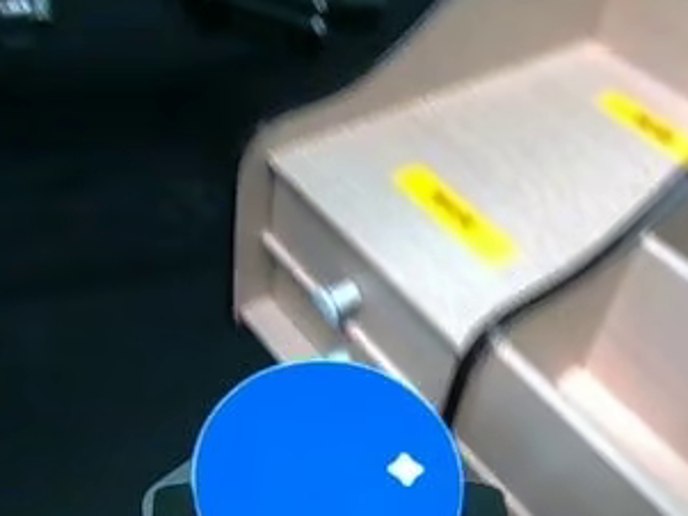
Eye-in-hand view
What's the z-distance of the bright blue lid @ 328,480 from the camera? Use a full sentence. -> The bright blue lid @ 328,480 sits 15.7 centimeters from the camera.
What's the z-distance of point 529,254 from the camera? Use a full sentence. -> Point 529,254 sits 29.4 centimeters from the camera.
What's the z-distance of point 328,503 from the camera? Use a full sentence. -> Point 328,503 sits 15.4 centimeters from the camera.
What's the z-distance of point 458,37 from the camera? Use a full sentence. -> Point 458,37 sits 34.0 centimeters from the camera.
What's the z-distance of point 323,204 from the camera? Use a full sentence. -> Point 323,204 sits 30.0 centimeters from the camera.
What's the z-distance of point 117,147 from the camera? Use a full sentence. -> Point 117,147 sits 43.9 centimeters from the camera.
